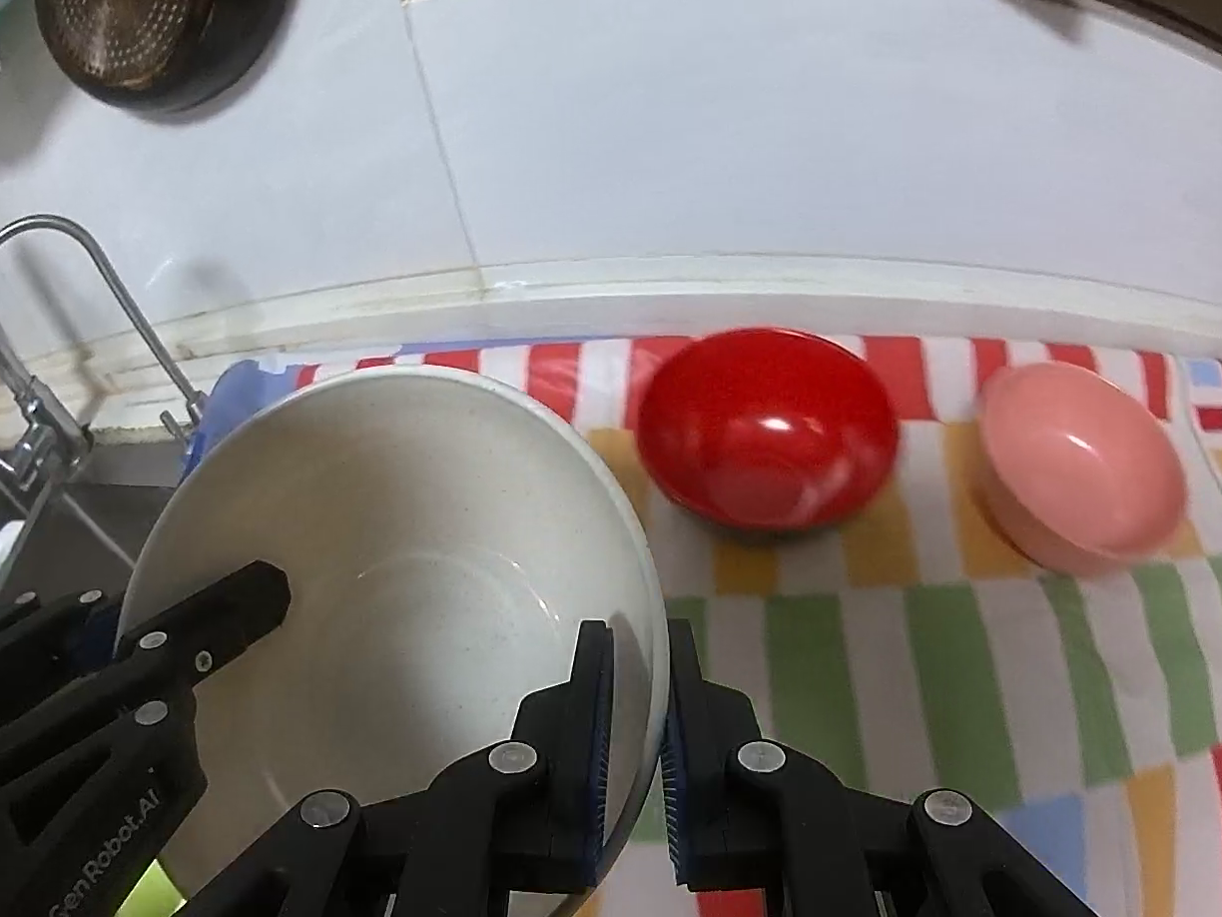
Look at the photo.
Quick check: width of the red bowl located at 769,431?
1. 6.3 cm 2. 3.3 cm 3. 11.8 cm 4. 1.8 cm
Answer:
3. 11.8 cm
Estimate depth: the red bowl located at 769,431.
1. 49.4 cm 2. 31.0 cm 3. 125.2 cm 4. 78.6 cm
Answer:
2. 31.0 cm
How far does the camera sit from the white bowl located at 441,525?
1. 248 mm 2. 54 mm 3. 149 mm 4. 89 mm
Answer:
3. 149 mm
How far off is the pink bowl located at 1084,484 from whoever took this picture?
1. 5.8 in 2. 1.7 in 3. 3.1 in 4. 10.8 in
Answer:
4. 10.8 in
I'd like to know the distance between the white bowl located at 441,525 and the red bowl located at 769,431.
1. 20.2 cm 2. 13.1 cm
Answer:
1. 20.2 cm
